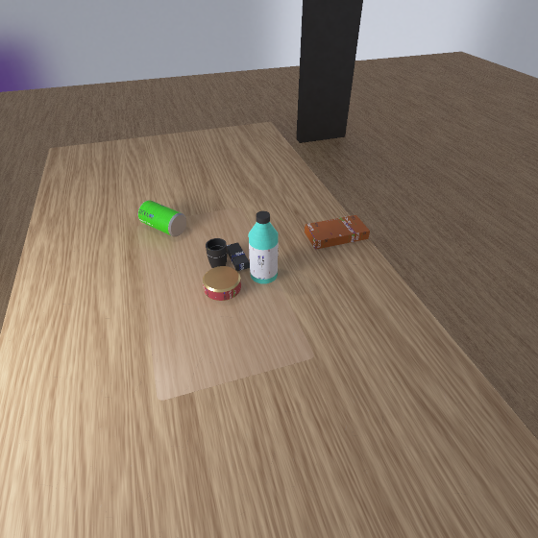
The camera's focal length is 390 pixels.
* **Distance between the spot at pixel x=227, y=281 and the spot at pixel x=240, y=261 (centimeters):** 8.7
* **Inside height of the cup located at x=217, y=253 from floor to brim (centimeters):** 5.4
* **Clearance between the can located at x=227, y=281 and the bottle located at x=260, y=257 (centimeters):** 3.1
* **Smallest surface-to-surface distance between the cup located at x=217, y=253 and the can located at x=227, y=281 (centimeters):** 2.0
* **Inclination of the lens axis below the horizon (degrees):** 42
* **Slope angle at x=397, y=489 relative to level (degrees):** 0
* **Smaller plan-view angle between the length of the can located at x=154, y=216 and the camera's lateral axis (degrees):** 34
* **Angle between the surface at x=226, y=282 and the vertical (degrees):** 89
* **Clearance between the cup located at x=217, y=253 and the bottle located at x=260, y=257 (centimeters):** 6.1
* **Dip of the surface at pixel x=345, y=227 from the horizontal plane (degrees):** 0
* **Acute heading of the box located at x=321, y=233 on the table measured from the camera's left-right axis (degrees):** 17
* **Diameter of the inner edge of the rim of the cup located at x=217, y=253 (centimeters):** 4.3
